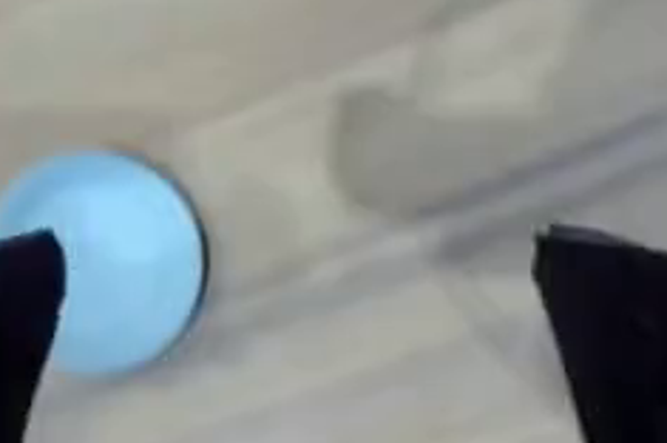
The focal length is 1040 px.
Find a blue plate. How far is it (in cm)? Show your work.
Location: (95, 194)
Edge pixels: (56, 158), (158, 358)
Size in pixels = √((158 - 56)² + (358 - 158)²) = 225 px
True size ≈ 11.4 cm
Depth = focal length × true size / size in pixels = 1040 × 11.4 / 225 = 52.7 cm
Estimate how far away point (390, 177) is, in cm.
51.3
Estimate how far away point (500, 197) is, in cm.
50.6
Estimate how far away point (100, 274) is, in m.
0.528
